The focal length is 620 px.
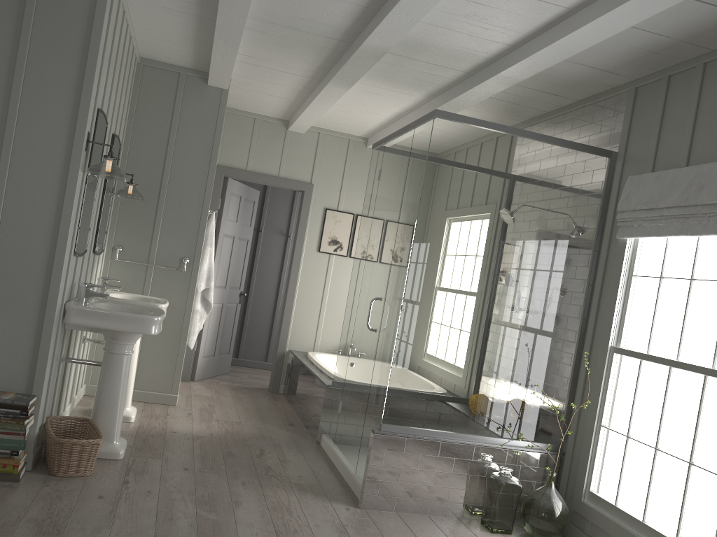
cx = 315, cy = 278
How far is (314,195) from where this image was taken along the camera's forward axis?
6400 mm

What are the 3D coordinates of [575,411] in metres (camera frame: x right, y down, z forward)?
(1.50, 0.77, 3.57)

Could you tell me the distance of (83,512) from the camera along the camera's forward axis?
2.93m

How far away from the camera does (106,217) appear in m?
4.61

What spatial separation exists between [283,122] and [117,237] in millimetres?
2189

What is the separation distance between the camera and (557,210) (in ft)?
12.4

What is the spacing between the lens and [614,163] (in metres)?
3.83

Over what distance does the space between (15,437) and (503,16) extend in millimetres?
3301

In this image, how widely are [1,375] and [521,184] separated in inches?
123

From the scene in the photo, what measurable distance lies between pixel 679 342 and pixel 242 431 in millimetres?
3025

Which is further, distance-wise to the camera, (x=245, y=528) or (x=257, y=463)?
(x=257, y=463)

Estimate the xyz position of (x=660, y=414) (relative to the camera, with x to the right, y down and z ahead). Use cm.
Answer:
(177, 70, 317)

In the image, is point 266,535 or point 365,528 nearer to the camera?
point 266,535

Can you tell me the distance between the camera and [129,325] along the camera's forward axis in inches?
139

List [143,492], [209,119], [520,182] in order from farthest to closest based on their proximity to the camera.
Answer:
1. [209,119]
2. [520,182]
3. [143,492]

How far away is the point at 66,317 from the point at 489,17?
9.26 ft

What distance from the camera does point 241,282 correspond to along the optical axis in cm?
696

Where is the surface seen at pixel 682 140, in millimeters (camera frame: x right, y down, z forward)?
(1966, -736, 3313)

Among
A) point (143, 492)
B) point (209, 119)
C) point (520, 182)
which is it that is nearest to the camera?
point (143, 492)

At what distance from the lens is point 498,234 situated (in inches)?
146

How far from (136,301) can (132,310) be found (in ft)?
1.12

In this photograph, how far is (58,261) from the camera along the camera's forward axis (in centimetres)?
329

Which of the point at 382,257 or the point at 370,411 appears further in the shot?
the point at 382,257
